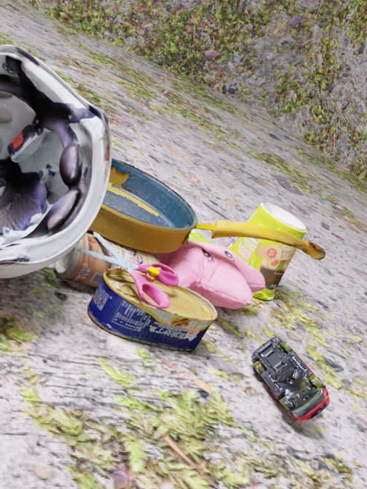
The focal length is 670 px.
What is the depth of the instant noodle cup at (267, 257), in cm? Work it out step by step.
Edge pixels: (294, 215), (253, 296)
True span ≈ 14.1 cm
Span in pixels = √((294 − 253)² + (296 − 215)²) = 91 px
Distance from the camera = focal length × true span ÷ span in pixels = 670 × 14.1 ÷ 91 = 103.8 cm
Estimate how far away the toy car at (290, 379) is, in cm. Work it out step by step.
Edge pixels: (260, 346), (319, 413)
True span ≈ 10.2 cm
Span in pixels = √((319 − 260)² + (413 − 346)²) = 89 px
Distance from the camera = focal length × true span ÷ span in pixels = 670 × 10.2 ÷ 89 = 76.8 cm
